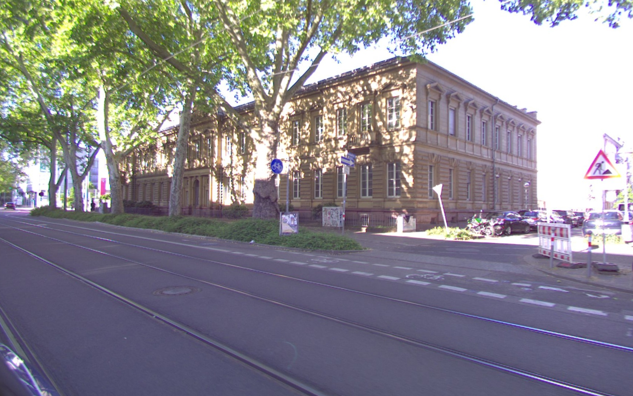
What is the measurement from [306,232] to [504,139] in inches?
975

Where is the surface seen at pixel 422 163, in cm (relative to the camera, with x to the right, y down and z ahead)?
(657, -207, 2271)

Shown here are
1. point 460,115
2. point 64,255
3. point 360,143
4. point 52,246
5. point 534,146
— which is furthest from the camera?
point 534,146

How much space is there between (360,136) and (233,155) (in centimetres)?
1652

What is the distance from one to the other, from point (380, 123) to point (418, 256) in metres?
13.9

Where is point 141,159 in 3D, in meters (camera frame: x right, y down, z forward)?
(-24.80, -5.34, 52.23)

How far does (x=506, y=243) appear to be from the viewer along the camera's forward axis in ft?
57.7

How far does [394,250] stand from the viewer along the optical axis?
1355 centimetres

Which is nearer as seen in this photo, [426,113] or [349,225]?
[426,113]

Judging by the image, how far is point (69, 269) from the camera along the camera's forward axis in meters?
8.37

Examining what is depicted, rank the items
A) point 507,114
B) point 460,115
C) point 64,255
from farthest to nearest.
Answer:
point 507,114
point 460,115
point 64,255

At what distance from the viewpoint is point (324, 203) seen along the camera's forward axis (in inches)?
1078

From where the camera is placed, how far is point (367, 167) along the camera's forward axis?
83.0 ft

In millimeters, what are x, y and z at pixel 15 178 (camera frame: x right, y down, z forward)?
(-59999, -3867, 73860)

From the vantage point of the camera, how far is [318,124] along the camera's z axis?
1144 inches

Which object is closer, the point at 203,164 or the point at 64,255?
the point at 64,255

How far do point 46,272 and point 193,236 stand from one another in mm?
10006

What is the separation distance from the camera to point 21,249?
39.7 ft

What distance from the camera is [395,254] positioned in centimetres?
1226

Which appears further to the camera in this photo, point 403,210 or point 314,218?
point 314,218

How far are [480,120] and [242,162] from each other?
21.4 metres

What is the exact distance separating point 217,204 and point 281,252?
2659 centimetres

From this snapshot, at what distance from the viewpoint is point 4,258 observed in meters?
10.0
